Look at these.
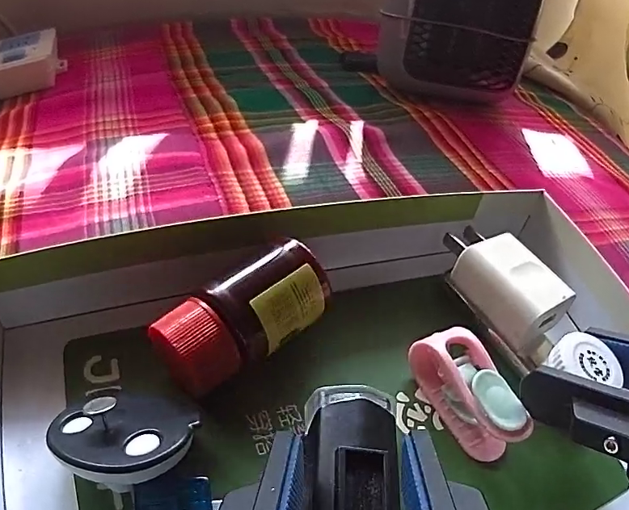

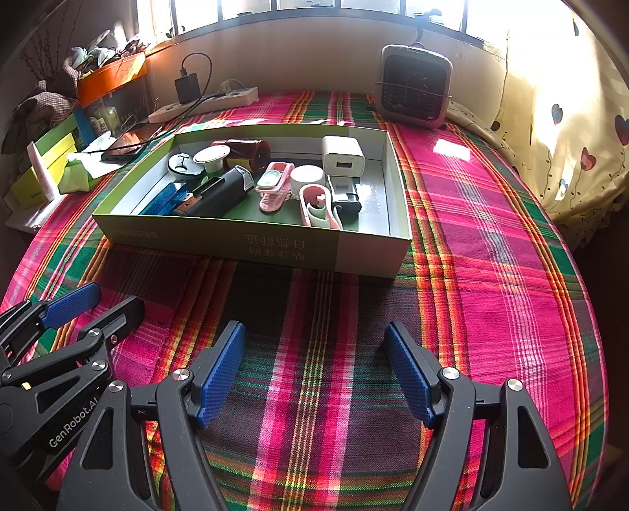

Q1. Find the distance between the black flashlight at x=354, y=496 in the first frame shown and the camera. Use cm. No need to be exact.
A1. 11 cm

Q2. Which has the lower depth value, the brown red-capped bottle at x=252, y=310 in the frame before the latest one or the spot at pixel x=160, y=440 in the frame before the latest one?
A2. The spot at pixel x=160, y=440 in the frame before the latest one

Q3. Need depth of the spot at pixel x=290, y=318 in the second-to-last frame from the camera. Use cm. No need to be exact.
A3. 16 cm

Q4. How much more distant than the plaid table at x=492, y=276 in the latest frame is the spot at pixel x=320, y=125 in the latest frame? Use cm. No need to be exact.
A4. 7 cm

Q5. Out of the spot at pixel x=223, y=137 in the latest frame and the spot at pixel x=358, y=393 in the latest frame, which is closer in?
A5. The spot at pixel x=358, y=393 in the latest frame

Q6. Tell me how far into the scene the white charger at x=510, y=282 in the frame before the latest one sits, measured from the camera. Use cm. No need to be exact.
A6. 17 cm

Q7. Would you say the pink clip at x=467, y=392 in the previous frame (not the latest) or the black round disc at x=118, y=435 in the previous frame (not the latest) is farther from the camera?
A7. The pink clip

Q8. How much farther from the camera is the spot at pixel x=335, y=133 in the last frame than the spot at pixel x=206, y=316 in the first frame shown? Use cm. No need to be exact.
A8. 6 cm

